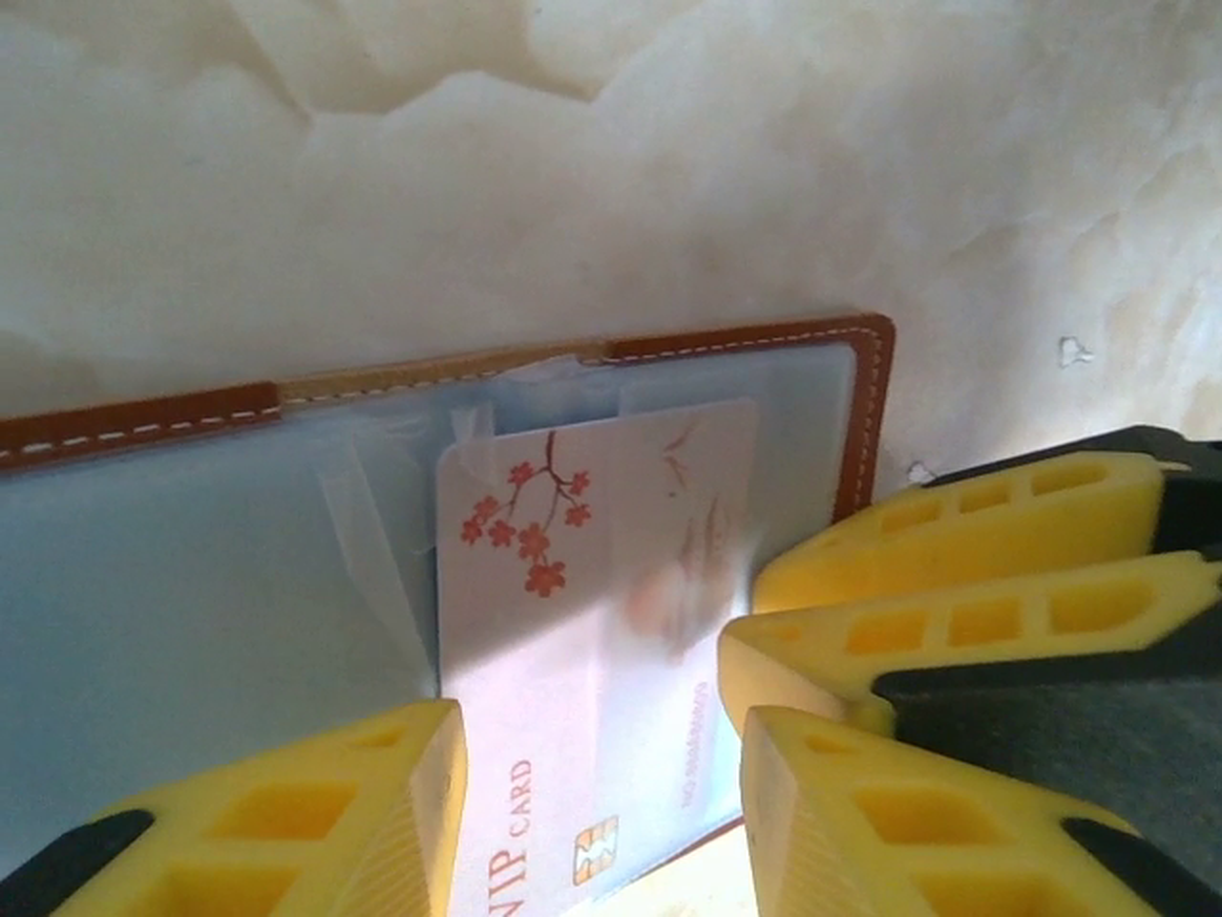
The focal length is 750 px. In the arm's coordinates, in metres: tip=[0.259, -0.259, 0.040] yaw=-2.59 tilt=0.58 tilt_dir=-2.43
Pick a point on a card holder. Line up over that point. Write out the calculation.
Card holder: pixel (218, 577)
Where the gripper would land: (533, 662)
Offset right in the image ~ -0.037 m
Offset up in the image ~ 0.024 m
Image right, in the arm's axes = (cos(yaw), sin(yaw)) = (cos(-2.59), sin(-2.59)) = (-0.852, -0.524)
Image up, in the arm's axes = (-sin(yaw), cos(yaw)) = (0.524, -0.852)
Move = offset right * image right + offset up * image up = -0.037 * (-0.852, -0.524) + 0.024 * (0.524, -0.852) = (0.044, -0.001) m
New position = tip + move = (0.259, -0.259) + (0.044, -0.001) = (0.303, -0.260) m
Length of the move = sqrt(0.044**2 + (-0.001)**2) = 0.044 m
Lined up before moving (within 0.02 m)? 0.044 >= 0.02, so no
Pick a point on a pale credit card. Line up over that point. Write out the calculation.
Pale credit card: pixel (592, 553)
Where the gripper would land: (533, 662)
Offset right in the image ~ 0.010 m
Offset up in the image ~ 0.015 m
Image right, in the arm's axes = (cos(yaw), sin(yaw)) = (cos(-2.59), sin(-2.59)) = (-0.852, -0.524)
Image up, in the arm's axes = (-sin(yaw), cos(yaw)) = (0.524, -0.852)
Move = offset right * image right + offset up * image up = 0.010 * (-0.852, -0.524) + 0.015 * (0.524, -0.852) = (-0.001, -0.018) m
New position = tip + move = (0.259, -0.259) + (-0.001, -0.018) = (0.258, -0.277) m
Length of the move = sqrt((-0.001)**2 + (-0.018)**2) = 0.018 m
Lined up before moving (within 0.02 m)? 0.018 < 0.02, so yes
